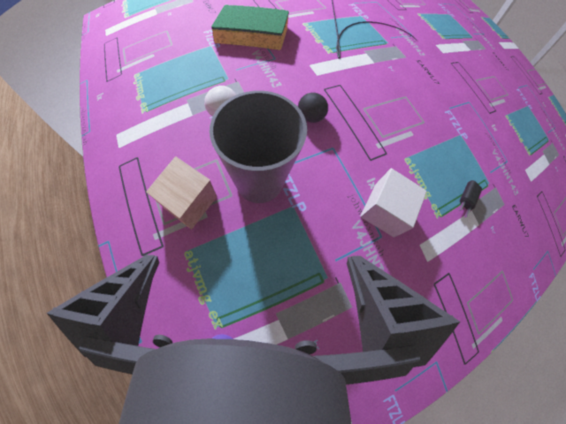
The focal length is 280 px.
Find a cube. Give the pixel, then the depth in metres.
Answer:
(393, 204), 0.275 metres

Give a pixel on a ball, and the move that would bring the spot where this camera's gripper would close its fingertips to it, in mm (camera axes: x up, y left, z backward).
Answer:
[217, 98], offset (156, 65, -197)

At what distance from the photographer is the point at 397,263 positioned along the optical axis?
1.007ft

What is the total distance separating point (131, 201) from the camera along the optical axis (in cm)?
30.6

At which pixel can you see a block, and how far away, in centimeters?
(183, 192), 26.4 centimeters

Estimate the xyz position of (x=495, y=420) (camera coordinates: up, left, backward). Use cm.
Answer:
(-114.4, -118.7, -90.4)

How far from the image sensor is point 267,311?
0.928 feet

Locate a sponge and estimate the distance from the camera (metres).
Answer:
(250, 26), 0.359 metres

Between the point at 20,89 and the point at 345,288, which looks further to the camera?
the point at 20,89

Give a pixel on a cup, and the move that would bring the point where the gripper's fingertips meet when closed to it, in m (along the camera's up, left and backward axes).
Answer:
[258,141], offset (0.096, 0.013, -0.182)

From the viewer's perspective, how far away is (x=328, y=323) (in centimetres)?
28.3

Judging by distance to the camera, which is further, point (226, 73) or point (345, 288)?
point (226, 73)

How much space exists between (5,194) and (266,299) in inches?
24.08

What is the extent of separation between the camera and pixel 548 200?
14.10 inches

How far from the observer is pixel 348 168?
33.8 centimetres

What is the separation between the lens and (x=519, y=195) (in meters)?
0.353

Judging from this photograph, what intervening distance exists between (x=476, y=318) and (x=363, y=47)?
45.9 cm

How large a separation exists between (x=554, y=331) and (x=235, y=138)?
2.145 m

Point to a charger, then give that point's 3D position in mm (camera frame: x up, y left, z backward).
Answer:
[470,196], at (21, -254, -319)

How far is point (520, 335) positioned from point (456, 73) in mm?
1521

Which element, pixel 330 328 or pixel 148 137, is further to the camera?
pixel 148 137

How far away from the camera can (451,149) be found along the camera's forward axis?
36.2 centimetres

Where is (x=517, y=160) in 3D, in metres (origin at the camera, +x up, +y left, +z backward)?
(0.093, -0.428, -0.374)
